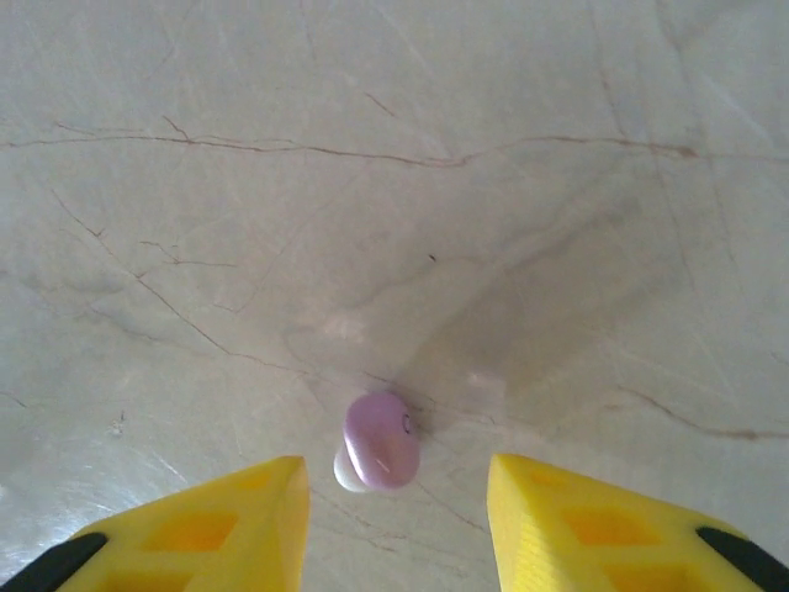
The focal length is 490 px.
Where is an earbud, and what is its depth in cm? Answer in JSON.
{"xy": [376, 459], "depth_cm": 10.2}
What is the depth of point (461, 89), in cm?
8.5
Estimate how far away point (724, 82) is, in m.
0.07
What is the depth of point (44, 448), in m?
0.16
